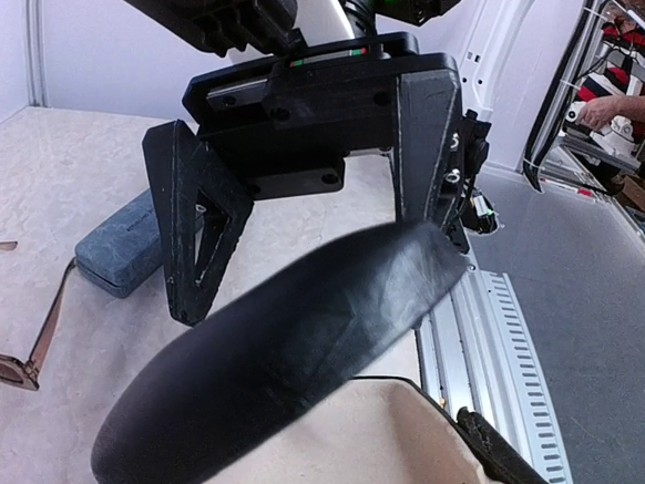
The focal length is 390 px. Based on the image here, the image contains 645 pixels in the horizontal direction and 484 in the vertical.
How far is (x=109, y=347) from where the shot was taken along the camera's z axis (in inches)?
10.87

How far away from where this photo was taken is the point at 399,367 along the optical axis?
31.7 centimetres

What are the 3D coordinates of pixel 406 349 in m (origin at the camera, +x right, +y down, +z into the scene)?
(0.074, 0.096, 0.334)

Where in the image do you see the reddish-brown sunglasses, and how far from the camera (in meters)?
[49, 337], 0.262 meters

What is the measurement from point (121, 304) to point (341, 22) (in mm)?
292

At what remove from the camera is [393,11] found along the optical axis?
215 millimetres

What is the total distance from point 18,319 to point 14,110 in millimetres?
566

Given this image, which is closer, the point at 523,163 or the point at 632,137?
the point at 523,163

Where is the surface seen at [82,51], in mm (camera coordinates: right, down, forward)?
(-468, -368, 599)

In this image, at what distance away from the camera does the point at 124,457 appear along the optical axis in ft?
0.129

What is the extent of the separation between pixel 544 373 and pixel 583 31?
22.88 inches

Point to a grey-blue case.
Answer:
(120,248)

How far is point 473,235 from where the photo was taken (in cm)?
49.0

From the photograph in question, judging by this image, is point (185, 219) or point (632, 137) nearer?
point (185, 219)

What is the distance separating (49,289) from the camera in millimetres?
302

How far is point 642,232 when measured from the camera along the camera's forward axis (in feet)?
2.121

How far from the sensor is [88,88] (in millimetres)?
648

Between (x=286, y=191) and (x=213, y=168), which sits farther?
(x=286, y=191)

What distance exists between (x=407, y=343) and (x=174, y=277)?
0.251 meters
